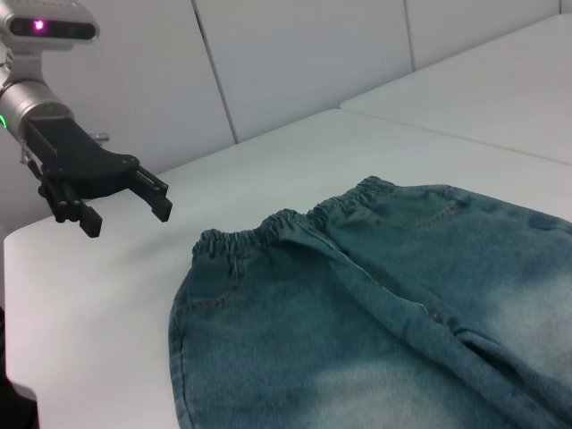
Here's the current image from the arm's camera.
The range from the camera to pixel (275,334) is 45 cm.
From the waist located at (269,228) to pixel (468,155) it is 27 cm.
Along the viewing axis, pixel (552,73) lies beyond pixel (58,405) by 42 cm.
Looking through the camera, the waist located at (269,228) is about 61 cm away.
